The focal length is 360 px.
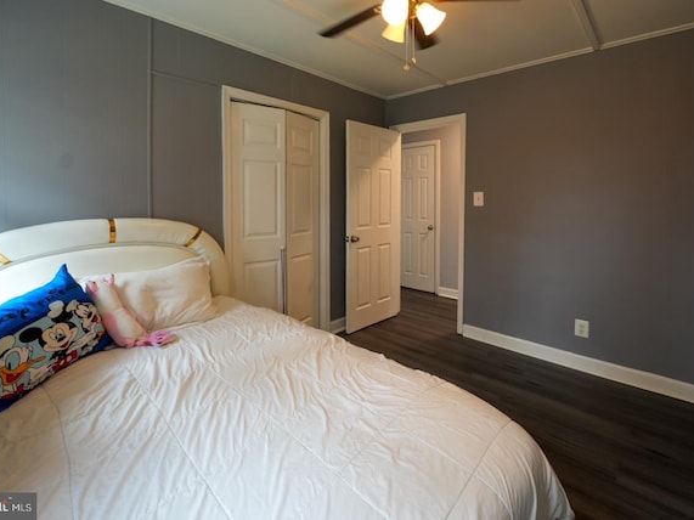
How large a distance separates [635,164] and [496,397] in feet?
6.29

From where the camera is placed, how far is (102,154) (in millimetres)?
2111

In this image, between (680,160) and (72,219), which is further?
(680,160)

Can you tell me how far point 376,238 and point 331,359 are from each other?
239 centimetres

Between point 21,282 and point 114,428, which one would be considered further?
point 21,282

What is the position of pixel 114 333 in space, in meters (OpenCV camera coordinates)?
(-1.07, 0.34, 1.63)

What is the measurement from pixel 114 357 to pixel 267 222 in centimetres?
166

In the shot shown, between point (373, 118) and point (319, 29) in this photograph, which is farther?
point (373, 118)

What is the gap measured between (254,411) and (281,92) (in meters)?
2.62

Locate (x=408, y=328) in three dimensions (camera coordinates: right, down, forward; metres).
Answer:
(0.65, 0.72, 3.79)

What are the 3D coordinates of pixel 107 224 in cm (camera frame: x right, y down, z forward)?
(-138, -21, 205)

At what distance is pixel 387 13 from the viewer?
1.67 m

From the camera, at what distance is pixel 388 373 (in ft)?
4.53

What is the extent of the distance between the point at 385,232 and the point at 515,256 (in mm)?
1312

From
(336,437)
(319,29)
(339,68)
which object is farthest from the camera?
(339,68)

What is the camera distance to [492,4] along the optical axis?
2.05 m

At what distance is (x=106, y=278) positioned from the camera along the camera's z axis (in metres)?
1.79

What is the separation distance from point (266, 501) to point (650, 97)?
328 cm

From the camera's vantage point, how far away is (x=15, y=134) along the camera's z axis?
1834mm

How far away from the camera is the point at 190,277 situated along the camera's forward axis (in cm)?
210

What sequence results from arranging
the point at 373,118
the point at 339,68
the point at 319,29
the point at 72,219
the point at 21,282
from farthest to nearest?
the point at 373,118, the point at 339,68, the point at 319,29, the point at 72,219, the point at 21,282

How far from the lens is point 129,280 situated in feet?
6.12

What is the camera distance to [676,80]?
7.90 feet
